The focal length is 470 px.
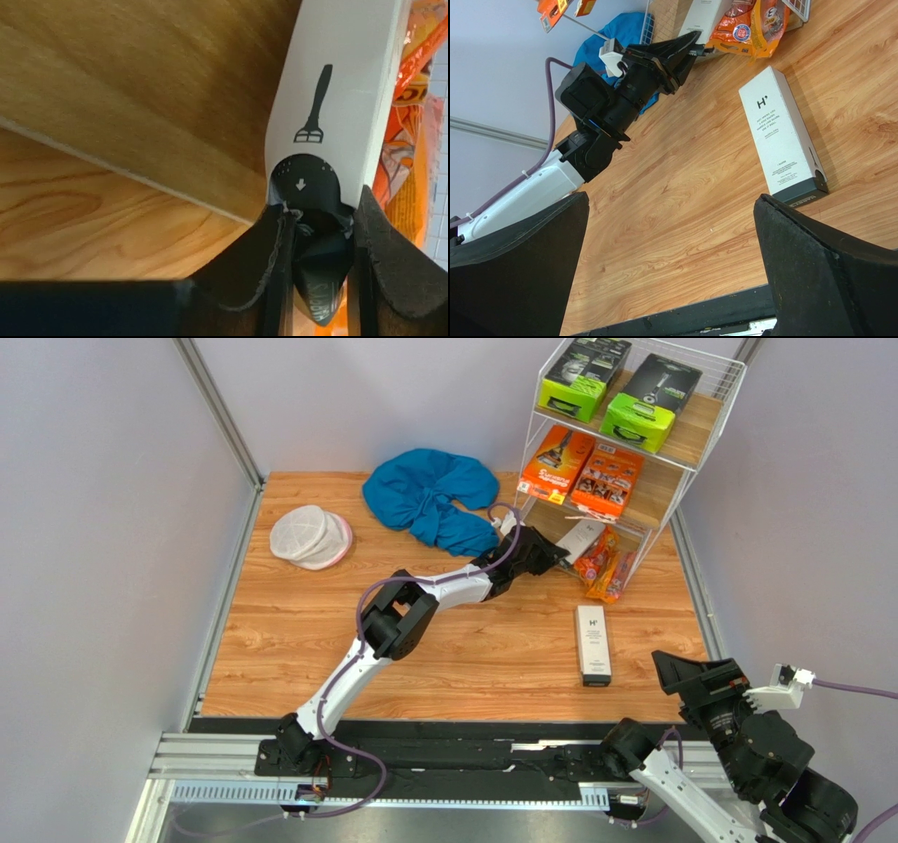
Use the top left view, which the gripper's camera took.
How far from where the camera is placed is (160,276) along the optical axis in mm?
175

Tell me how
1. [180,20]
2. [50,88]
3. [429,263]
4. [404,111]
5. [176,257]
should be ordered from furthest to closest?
[404,111]
[176,257]
[180,20]
[50,88]
[429,263]

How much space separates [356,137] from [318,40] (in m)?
0.03

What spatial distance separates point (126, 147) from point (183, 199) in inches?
1.42

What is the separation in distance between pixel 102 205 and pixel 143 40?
5.0cm

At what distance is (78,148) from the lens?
0.14 m

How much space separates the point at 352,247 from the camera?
113mm

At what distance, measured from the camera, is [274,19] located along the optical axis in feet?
0.64

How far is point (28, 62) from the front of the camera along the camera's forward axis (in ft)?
0.39

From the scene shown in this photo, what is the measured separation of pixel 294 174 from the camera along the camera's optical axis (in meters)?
0.12

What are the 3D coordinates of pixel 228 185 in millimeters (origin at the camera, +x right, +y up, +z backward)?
(3, -7, -187)

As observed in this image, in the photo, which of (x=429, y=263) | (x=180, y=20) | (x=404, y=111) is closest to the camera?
(x=429, y=263)

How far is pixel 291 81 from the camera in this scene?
13.0 centimetres

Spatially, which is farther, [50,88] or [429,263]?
[50,88]

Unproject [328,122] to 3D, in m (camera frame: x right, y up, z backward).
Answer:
(0.028, 0.012, -0.125)

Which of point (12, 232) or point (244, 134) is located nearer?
point (12, 232)

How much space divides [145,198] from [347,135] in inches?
2.88

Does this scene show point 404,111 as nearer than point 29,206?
No

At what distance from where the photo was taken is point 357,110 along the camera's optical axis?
125 millimetres

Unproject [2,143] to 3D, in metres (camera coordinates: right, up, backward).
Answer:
(-0.052, 0.006, -0.128)

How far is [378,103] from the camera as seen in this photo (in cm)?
12.5

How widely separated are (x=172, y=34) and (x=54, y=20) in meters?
0.04

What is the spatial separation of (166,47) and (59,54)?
1.38 inches
